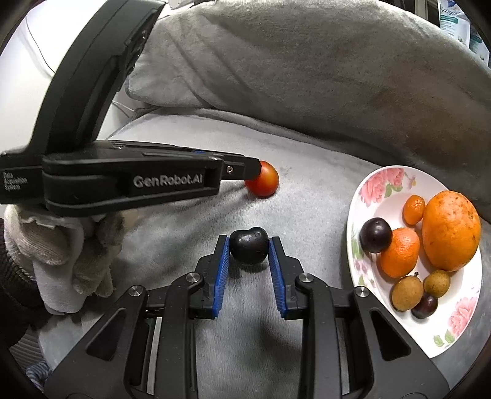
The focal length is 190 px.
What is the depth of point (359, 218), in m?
0.122
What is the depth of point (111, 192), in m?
0.051
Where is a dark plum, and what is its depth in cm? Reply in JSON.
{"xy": [249, 250], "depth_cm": 12.0}
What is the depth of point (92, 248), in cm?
8.2
